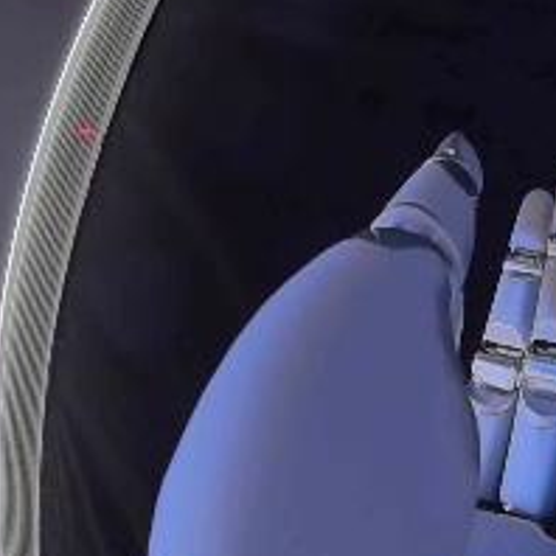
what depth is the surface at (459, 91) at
Roughly 57.2 cm from the viewpoint.
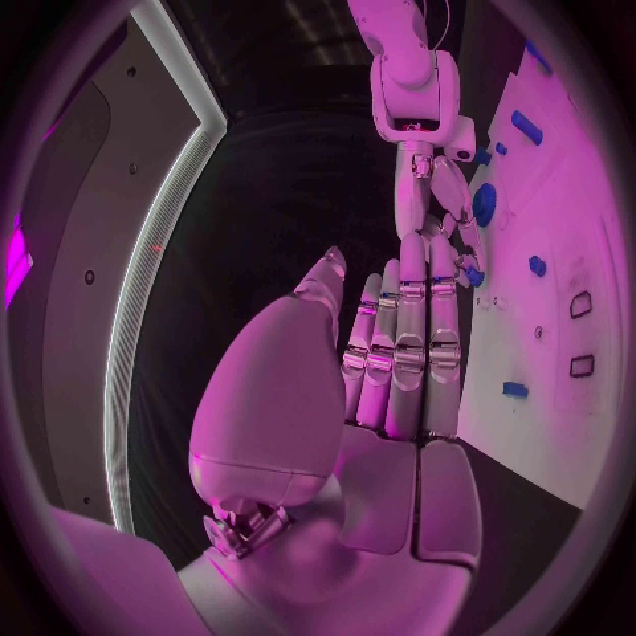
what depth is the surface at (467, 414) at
Roughly 20.2 cm from the viewpoint.
